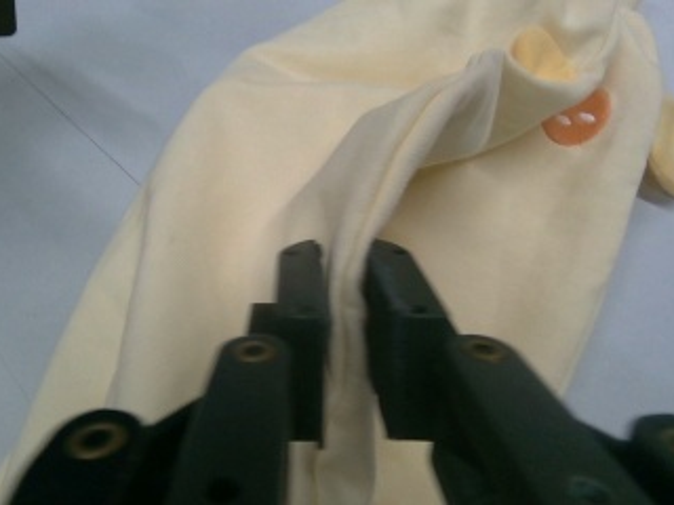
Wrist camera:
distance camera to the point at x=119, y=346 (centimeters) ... 16.3
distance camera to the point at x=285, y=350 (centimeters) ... 7.0
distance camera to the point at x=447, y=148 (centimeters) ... 17.1
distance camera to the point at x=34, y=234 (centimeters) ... 20.4
